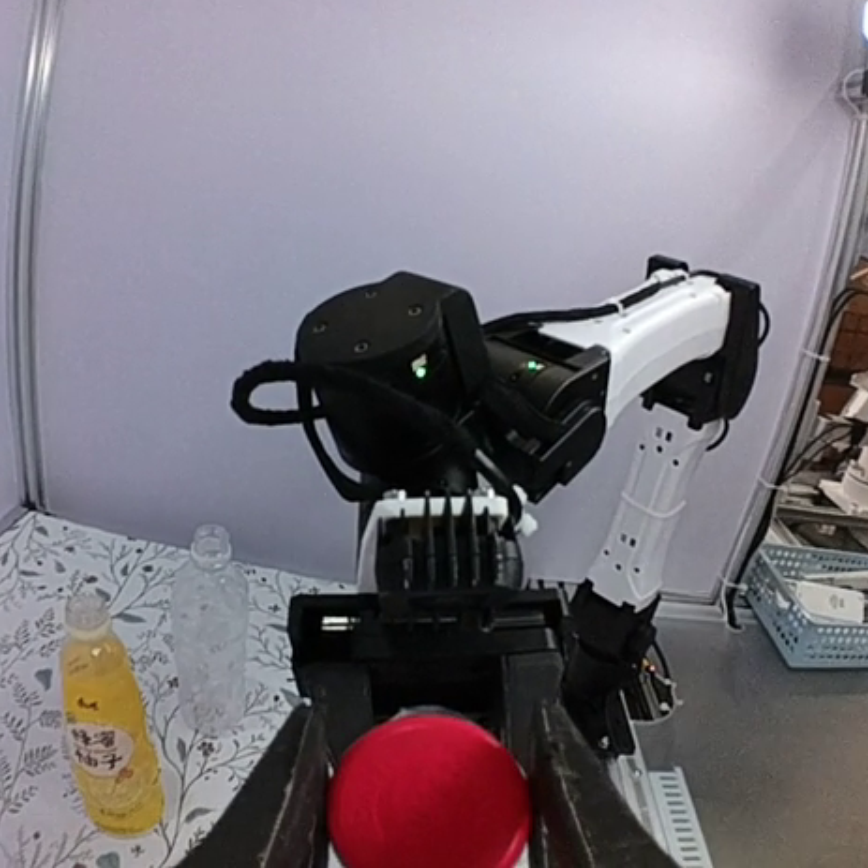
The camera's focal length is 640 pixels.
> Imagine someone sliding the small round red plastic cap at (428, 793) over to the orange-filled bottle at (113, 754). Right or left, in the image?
left
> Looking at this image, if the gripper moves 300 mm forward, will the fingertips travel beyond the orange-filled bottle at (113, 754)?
yes
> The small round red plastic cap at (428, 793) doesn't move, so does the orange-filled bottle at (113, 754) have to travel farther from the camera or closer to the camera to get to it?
closer
